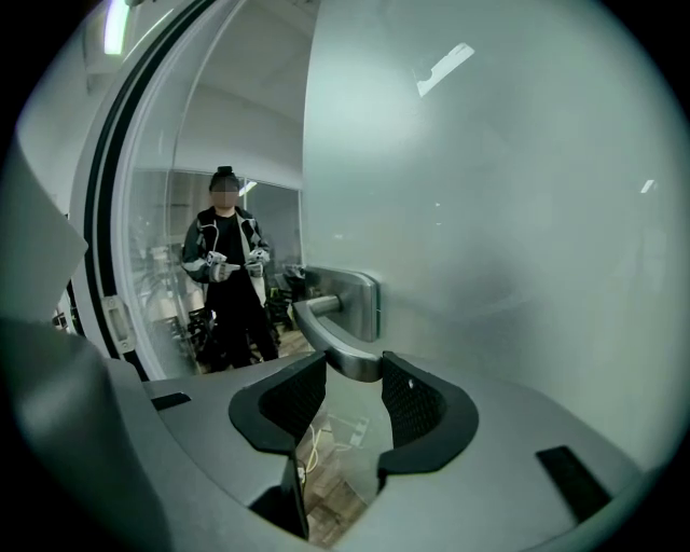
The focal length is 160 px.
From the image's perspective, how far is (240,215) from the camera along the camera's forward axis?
909 millimetres

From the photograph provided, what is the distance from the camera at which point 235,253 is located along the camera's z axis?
0.86m

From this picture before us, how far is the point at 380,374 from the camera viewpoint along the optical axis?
9.7 cm

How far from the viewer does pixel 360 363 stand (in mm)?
100

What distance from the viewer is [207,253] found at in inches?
29.67

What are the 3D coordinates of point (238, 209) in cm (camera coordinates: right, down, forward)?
(-70.4, -40.8, 92.2)

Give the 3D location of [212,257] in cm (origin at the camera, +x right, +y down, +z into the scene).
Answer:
(-69.3, -7.5, 70.9)

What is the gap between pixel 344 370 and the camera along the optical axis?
0.339ft

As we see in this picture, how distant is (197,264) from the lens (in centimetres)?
69.6

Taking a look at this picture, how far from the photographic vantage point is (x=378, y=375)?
0.320 ft

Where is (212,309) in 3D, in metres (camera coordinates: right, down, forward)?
(-0.791, 0.229, 0.798)

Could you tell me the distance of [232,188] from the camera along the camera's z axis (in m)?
0.84
